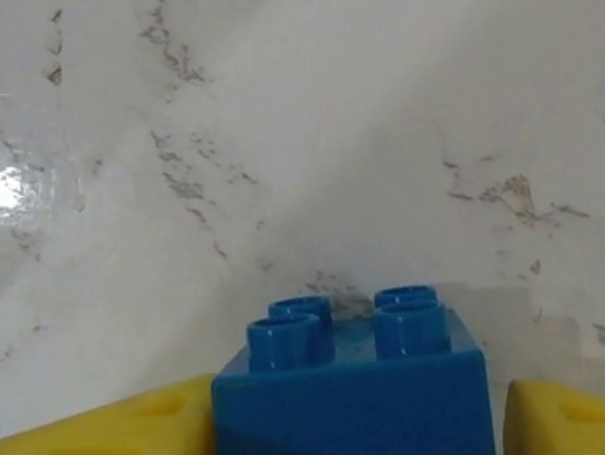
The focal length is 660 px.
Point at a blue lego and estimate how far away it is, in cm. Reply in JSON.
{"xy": [355, 427], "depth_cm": 7.6}
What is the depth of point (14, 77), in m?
0.11
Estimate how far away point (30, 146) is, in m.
0.11
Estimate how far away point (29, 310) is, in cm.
10.7
